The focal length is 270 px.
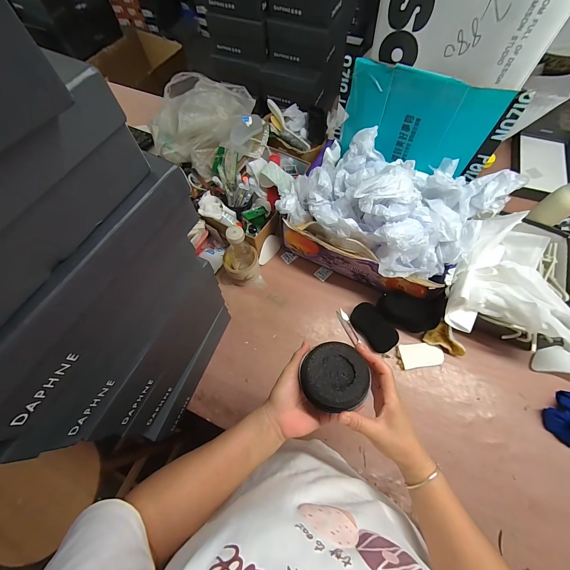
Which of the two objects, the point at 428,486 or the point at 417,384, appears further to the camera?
the point at 417,384

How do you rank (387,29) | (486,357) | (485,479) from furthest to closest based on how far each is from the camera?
(486,357), (485,479), (387,29)

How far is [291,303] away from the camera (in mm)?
720

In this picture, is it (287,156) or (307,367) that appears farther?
(287,156)

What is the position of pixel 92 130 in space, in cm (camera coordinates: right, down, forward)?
(-14.9, -12.0, 20.9)

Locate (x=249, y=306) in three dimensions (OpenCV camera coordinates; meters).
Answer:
(-0.095, 0.056, 0.713)

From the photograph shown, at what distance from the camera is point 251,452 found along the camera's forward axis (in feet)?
1.13

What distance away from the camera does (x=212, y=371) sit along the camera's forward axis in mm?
652

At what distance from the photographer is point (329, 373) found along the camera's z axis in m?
0.36

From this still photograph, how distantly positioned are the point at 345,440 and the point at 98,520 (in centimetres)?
47.4

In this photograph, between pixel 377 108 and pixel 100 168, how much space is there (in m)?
0.61

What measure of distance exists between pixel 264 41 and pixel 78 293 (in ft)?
2.99

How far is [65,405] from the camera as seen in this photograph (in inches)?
11.70

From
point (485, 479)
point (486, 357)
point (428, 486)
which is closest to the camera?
point (428, 486)

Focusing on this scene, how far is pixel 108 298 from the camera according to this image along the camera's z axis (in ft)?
0.91

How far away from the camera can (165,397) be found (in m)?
0.53

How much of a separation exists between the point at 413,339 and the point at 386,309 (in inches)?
3.85

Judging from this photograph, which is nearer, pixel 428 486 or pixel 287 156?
pixel 428 486

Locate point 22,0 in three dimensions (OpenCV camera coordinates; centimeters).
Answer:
(-138.2, -149.7, 141.6)

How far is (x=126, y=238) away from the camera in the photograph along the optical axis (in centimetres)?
26.7

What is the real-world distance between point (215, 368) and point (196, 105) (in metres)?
0.69

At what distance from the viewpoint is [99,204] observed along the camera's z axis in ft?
0.79

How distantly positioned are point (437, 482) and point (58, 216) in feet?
1.60
